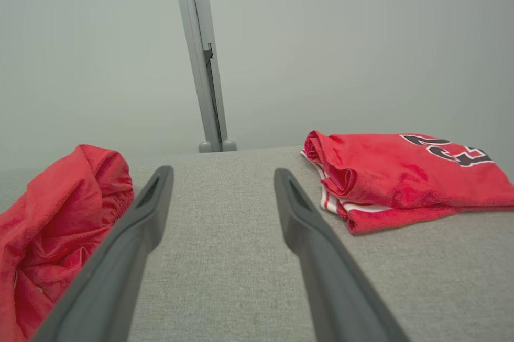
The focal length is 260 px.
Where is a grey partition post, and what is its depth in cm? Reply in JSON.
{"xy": [215, 119], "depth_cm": 70.7}
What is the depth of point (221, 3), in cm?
54.9
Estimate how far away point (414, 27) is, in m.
0.528
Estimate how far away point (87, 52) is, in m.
0.632
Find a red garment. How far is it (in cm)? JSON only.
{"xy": [19, 256], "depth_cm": 18.0}
